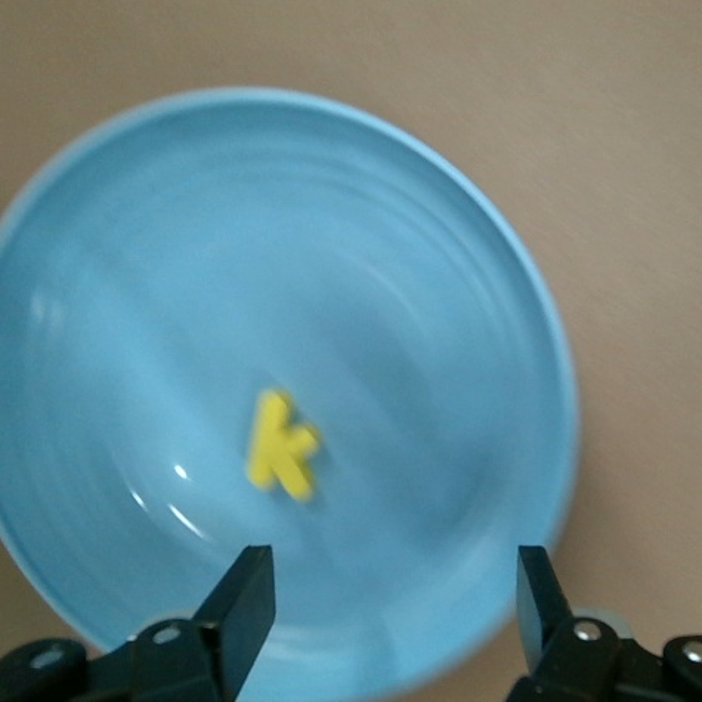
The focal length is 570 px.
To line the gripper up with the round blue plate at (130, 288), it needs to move 0.093 meters to the left.
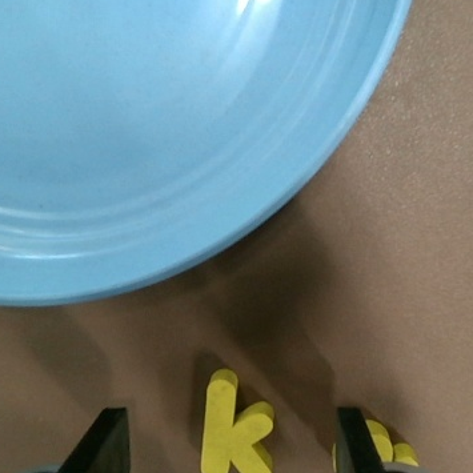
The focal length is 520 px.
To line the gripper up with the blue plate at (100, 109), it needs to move 0.035 meters to the left.
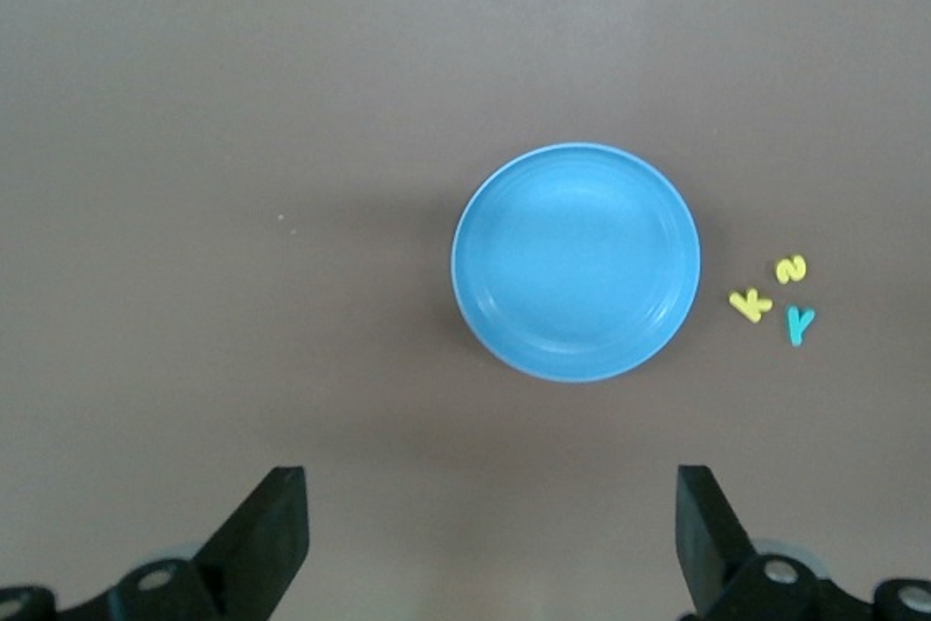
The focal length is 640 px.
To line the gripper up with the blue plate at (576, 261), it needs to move 0.046 meters to the right.
